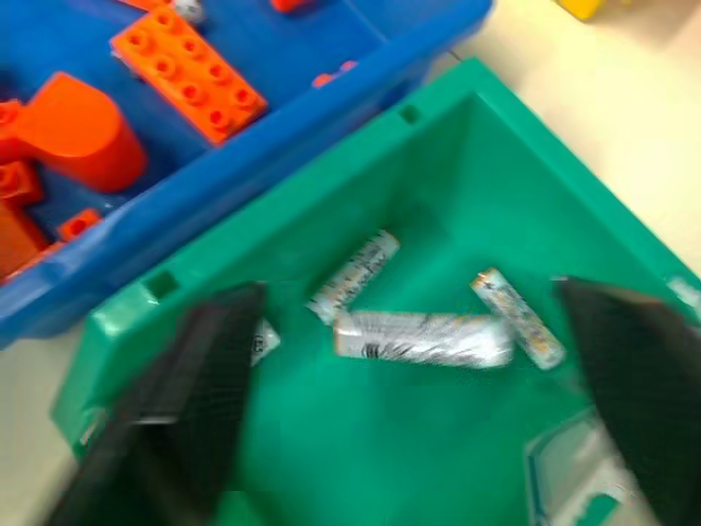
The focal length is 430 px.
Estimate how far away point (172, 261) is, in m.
0.111
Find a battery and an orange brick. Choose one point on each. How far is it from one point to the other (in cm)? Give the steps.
Battery: pixel (475, 342), depth ~ 15.2 cm
Orange brick: pixel (159, 48), depth ~ 19.3 cm
Gap across the image ~ 18.0 cm
Depth gap = 19.3 - 15.2 = 4.1 cm
Straight-line distance = sqrt(gap across the image**2 + depth gap**2) = sqrt(18.0**2 + 4.1**2) = 18.5 cm
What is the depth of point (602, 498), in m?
0.120
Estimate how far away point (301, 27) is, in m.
0.229
